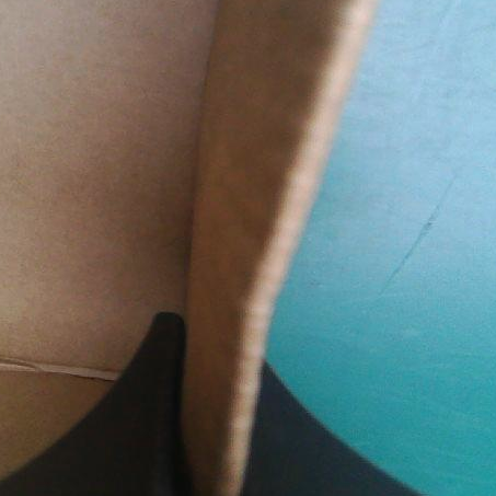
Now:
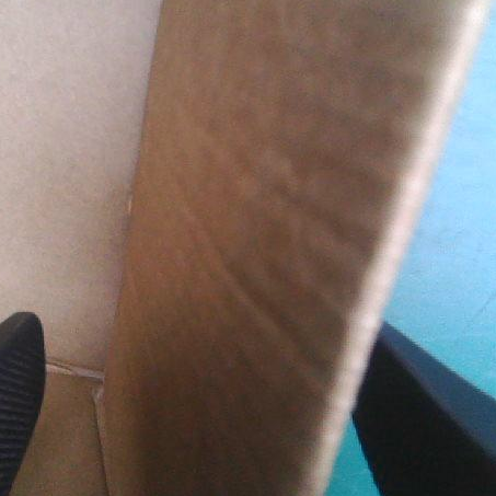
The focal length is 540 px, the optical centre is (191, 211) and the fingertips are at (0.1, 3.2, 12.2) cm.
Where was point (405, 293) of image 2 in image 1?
[325, 259]
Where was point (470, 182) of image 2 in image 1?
[377, 146]
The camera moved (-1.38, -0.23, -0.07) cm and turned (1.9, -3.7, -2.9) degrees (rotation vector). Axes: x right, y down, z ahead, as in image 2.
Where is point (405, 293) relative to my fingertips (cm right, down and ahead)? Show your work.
Match in image 1: (325, 259)
Lens distortion: small
With the camera's turn undone = (325, 259) rotated by (-1.9, 3.7, 2.9) degrees = (360, 286)
Disparity in x = 360 - 405 = -45 px
Pixels from centre = 360 - 191 = 169 px
Depth = (focal length * move right - pixels from centre * move ahead) / disparity = (540 * (-1.38) - 169 * (-0.07)) / (-45) = (-745.2 - (-11.83)) / (-45) = -733.37 / (-45) = 16.3 cm
Right of the camera = (x - centre x) * depth / focal length = (405 - 191) * 16.3 / 540 = 6.5 cm
Down from the camera = (y - centre y) * depth / focal length = (293 - 211) * 16.3 / 540 = 2.5 cm
From the fingertips = (right, down, depth) - fingertips = (6.5, 2.5, 16.3) - (0.1, 3.2, 12.2) = (6.4, -0.7, 4.1) cm
Is that point where the fingertips would close? no
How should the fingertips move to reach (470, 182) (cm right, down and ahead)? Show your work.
Match in image 1: (377, 146)
Lens distortion: small
With the camera's turn undone = (377, 146) rotated by (-1.9, 3.7, 2.9) degrees = (419, 173)
Disparity in x = 419 - 470 = -51 px
Pixels from centre = 419 - 191 = 228 px
Depth = (focal length * move right - pixels from centre * move ahead) / disparity = (540 * (-1.38) - 228 * (-0.07)) / (-51) = (-745.2 - (-15.96)) / (-51) = -729.24 / (-51) = 14.3 cm
Right of the camera = (x - centre x) * depth / focal length = (470 - 191) * 14.3 / 540 = 7.4 cm
Down from the camera = (y - centre y) * depth / focal length = (182 - 211) * 14.3 / 540 = -0.8 cm
From the fingertips = (right, down, depth) - fingertips = (7.4, -0.8, 14.3) - (0.1, 3.2, 12.2) = (7.3, -4.0, 2.1) cm
Is that point where the fingertips would close? no
